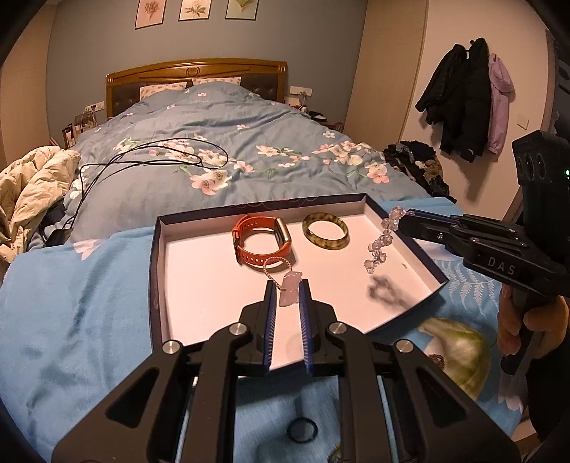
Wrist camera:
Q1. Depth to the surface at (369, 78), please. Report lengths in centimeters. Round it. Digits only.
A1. 184

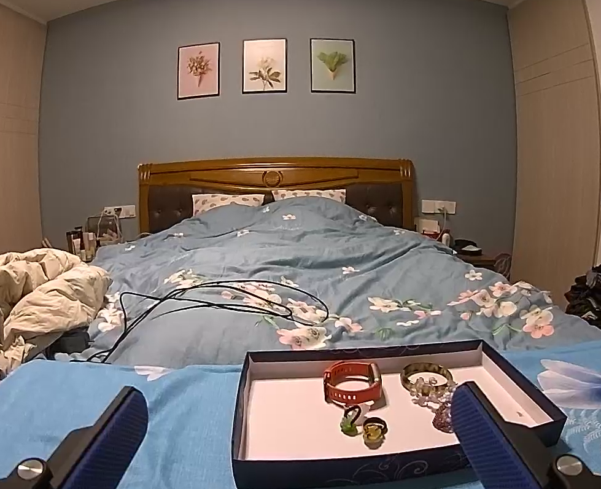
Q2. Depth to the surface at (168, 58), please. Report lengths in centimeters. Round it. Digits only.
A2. 231

